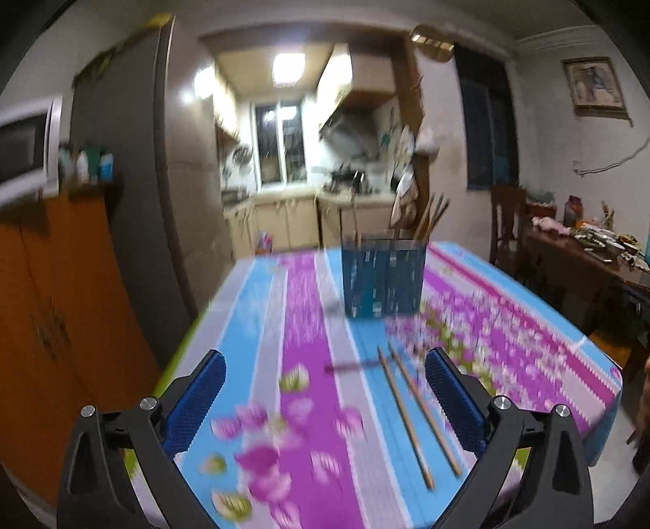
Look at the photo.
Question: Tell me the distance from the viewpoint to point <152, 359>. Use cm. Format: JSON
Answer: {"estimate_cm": 85.1}

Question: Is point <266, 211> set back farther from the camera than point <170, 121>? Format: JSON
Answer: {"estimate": true}

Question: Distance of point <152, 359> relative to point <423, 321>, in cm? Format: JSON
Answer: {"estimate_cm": 105.0}

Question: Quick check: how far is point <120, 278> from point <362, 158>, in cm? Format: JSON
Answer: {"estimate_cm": 252.3}

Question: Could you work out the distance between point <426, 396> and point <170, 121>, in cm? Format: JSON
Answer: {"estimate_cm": 106.4}

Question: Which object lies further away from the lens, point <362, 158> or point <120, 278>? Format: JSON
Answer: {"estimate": "point <362, 158>"}

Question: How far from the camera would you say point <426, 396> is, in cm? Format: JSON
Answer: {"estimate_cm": 27.6}

